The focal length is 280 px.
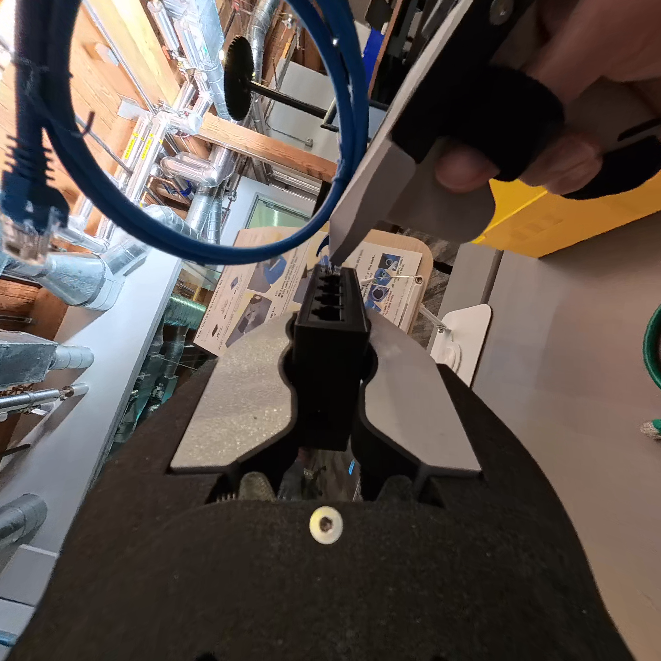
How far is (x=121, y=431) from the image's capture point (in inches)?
128.52

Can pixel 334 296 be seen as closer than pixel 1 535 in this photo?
Yes

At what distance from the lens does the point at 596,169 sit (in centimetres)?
11.5

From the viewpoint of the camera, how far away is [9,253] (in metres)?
0.092

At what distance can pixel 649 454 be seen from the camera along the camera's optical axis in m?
0.211

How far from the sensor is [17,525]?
2.210 meters

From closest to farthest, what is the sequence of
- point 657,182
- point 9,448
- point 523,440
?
point 657,182 < point 523,440 < point 9,448

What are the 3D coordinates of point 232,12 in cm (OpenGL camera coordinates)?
(-107.1, 348.4, -304.2)

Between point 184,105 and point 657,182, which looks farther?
point 184,105

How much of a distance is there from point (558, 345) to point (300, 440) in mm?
350

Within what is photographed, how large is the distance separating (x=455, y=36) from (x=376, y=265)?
1.303 ft

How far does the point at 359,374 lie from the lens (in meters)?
0.092

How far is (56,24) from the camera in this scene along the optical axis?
7.4 centimetres

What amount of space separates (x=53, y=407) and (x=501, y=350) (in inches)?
138.16

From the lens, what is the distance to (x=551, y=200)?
0.282m

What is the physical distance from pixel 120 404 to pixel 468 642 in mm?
3279

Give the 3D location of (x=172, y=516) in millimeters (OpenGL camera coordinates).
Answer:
(-31, -36, -54)

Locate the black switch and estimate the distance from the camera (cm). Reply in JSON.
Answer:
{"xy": [331, 342], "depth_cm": 8.7}
